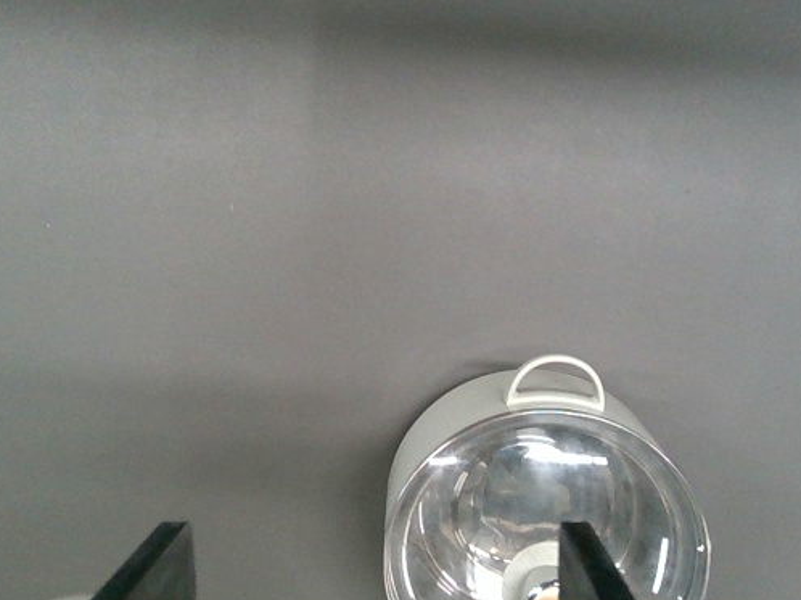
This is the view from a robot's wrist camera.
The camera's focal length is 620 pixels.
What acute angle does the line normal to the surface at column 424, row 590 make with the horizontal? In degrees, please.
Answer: Approximately 8 deg.
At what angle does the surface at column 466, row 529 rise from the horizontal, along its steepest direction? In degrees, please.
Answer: Approximately 28 deg.
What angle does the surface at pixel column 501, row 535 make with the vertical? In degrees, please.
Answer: Approximately 80 deg.
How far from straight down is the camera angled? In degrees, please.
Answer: Approximately 7 deg.
